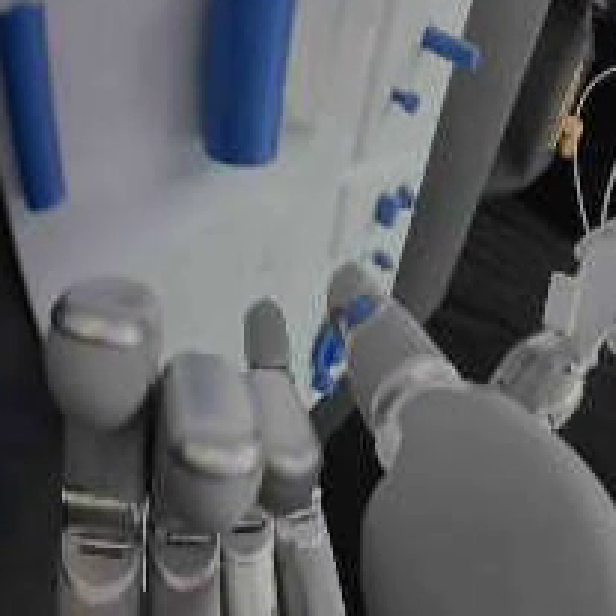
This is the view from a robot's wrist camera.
What depth would a depth sensor at the camera report for the cylinder located at (248, 66)? A rough figure will do.

roughly 5 in

What is the distance between the camera and the point at (40, 513)? A rough figure will do.

roughly 6 in

Depth reading at the point at (218, 322)? A rough figure will do.

roughly 9 in

Estimate the distance between the camera and the point at (87, 123). A rough figure will do.

roughly 5 in

The point at (549, 55) — depth? A rough figure will do.

roughly 47 in

For the log: distance between the cylinder located at (248, 66) and the point at (40, 513)? A rough figure will do.

roughly 7 in

the depth at the point at (31, 165)? A rough figure will do.

roughly 4 in

Which has the larger depth value, the point at (40, 608) or the point at (415, 254)?

the point at (415, 254)

